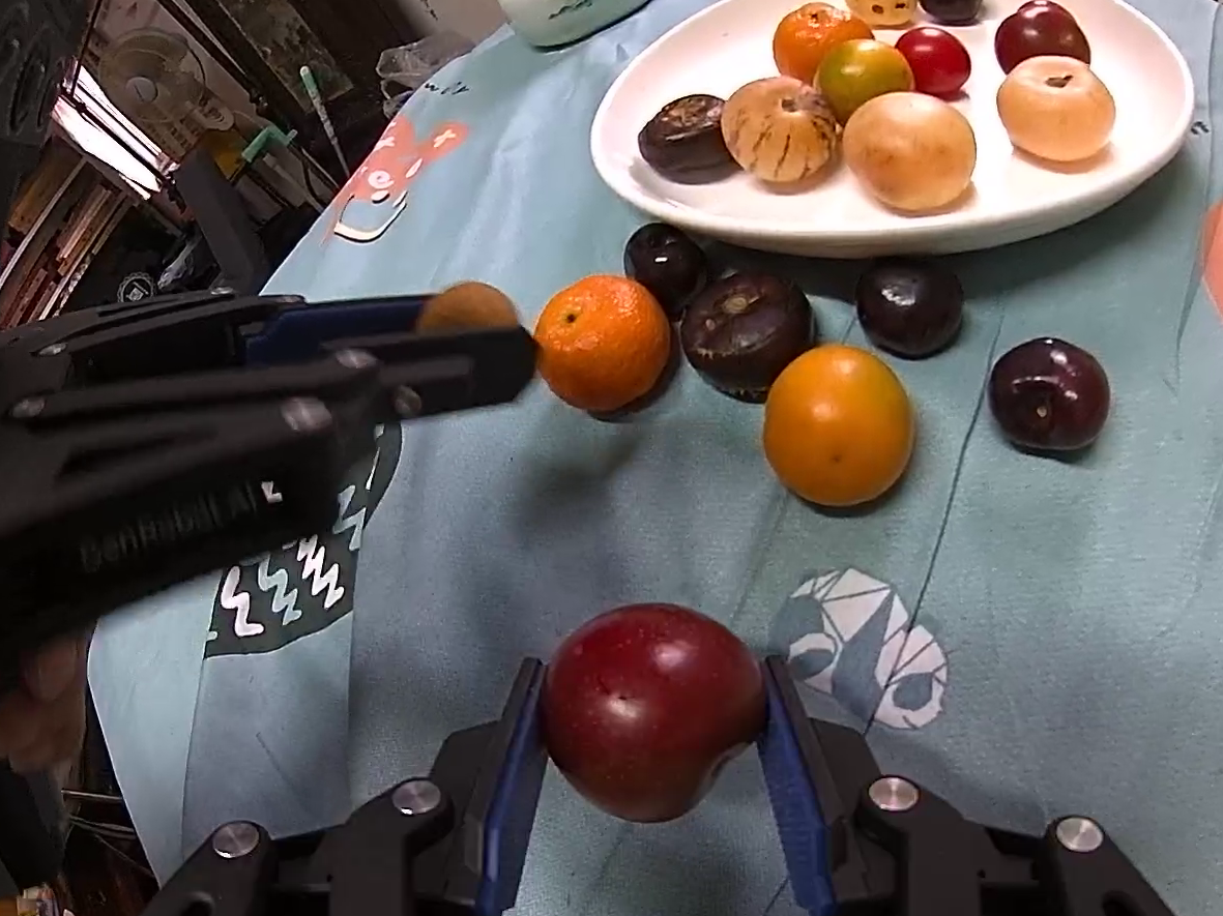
the orange fruit @ (x=835, y=415) physical width - 1.4 inches
lens-to-orange fruit @ (x=835, y=415) distance - 5.5 inches
